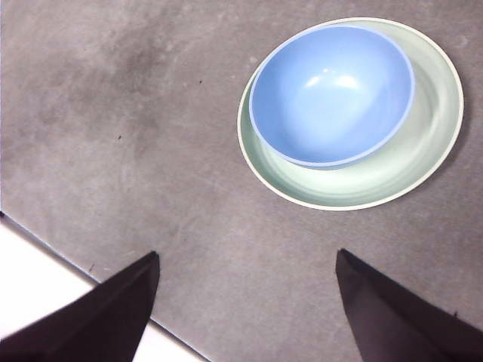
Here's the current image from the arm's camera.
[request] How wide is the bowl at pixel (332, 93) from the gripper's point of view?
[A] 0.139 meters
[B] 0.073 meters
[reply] A
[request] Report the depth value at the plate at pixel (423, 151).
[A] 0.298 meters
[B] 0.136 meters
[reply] A
